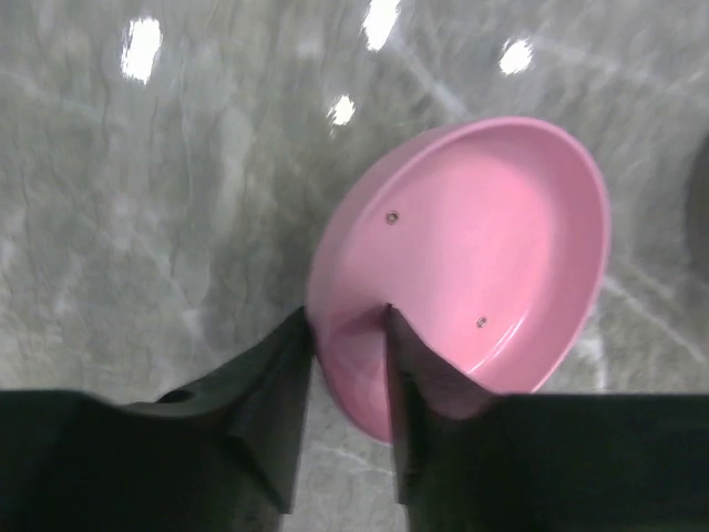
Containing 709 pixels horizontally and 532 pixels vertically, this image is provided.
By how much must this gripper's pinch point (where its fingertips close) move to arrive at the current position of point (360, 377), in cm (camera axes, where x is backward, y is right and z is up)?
(-0.3, 0.5, -2.1)

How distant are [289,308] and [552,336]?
0.330 feet

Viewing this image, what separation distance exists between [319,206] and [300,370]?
0.197ft

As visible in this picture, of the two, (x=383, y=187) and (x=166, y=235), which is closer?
(x=383, y=187)

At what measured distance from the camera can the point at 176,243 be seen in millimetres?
141

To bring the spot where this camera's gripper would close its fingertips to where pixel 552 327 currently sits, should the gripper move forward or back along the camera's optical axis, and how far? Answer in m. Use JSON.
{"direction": "forward", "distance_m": 0.019}

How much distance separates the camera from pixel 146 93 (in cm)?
12.7

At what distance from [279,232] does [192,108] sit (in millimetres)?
46

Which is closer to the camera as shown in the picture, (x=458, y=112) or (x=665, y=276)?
(x=458, y=112)

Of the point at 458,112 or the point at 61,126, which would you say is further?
the point at 458,112

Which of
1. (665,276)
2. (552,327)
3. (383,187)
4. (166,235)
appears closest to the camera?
(383,187)

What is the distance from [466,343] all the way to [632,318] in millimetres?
89

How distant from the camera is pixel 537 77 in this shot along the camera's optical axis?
0.508 ft

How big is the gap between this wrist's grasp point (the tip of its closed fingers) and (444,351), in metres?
0.045

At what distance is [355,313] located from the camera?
14.5 cm

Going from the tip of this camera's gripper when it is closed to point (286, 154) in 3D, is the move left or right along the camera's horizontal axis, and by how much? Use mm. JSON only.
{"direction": "left", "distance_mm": 19}

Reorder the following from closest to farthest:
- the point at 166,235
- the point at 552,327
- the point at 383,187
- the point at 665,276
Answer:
the point at 383,187, the point at 166,235, the point at 552,327, the point at 665,276

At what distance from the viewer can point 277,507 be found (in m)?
0.081

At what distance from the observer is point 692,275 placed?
20.2 centimetres

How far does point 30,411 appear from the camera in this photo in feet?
0.108

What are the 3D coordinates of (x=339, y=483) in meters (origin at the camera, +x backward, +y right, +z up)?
(-0.185, -0.010, -0.094)

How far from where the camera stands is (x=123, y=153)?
130 millimetres

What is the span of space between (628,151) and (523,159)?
2.51 inches

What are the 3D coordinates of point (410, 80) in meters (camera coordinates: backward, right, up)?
(-0.144, 0.016, 0.061)

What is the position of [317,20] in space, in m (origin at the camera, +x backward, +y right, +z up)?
(-0.132, -0.014, 0.074)

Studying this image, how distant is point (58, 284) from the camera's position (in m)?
0.135

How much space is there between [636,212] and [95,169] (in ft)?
0.667
